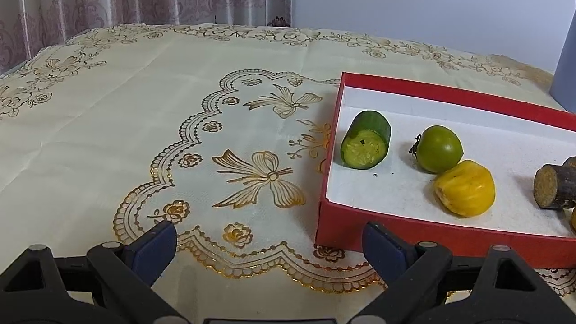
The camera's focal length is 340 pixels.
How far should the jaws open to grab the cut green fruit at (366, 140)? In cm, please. 3.2 cm
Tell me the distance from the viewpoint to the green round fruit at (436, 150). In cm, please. It's roughly 21.9 cm from the lens.
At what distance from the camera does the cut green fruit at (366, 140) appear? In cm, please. It's about 22.6 cm away.
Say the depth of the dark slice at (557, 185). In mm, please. I'd say 178 mm.
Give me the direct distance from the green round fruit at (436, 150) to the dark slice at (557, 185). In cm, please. Roughly 10.3 cm in a straight line.
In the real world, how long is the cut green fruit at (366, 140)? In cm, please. It measures roughly 4.5 cm.
